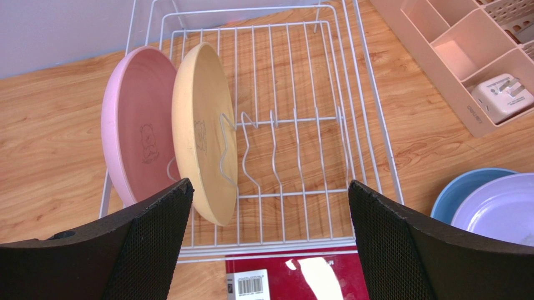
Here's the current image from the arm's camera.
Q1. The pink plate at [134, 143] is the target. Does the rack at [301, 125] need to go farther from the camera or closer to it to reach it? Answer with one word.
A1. Closer

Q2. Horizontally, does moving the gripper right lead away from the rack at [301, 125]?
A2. No

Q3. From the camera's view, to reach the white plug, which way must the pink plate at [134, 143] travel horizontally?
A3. Right

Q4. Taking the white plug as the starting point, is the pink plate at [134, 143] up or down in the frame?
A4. Down

